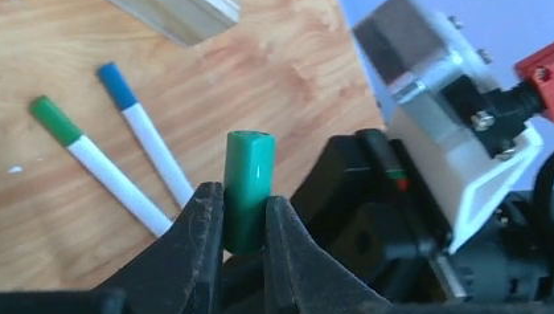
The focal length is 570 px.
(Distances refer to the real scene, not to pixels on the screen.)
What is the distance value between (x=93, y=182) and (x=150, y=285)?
0.867 ft

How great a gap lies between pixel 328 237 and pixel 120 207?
0.16 meters

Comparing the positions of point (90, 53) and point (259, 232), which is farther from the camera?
point (90, 53)

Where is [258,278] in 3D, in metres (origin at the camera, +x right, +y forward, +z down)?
(-0.008, 0.231, 0.048)

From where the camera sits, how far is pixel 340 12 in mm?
679

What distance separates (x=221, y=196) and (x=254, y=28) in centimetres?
40.2

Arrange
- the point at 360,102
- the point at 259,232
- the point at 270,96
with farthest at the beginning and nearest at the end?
the point at 360,102 > the point at 270,96 > the point at 259,232

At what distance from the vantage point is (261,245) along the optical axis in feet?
0.47

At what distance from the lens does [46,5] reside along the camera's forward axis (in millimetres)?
333

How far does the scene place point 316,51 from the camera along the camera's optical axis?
1.994 feet

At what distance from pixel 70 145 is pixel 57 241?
5.4 cm

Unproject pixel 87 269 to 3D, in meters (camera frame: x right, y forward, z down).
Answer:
(-0.106, 0.317, 0.063)

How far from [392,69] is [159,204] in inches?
9.17

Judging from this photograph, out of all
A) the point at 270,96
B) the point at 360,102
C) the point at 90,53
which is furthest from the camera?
the point at 360,102

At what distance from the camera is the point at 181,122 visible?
40.7 centimetres

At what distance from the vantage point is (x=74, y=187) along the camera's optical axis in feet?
1.05

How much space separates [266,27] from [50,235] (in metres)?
0.30

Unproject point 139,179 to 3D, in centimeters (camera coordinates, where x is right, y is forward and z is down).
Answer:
(-8.8, 36.3, 1.4)

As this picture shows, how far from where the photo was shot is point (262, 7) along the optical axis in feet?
1.75

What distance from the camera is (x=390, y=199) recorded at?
0.670 ft

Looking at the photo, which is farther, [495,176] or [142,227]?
[142,227]

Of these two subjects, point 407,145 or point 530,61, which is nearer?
point 530,61

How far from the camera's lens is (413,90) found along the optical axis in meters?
0.17
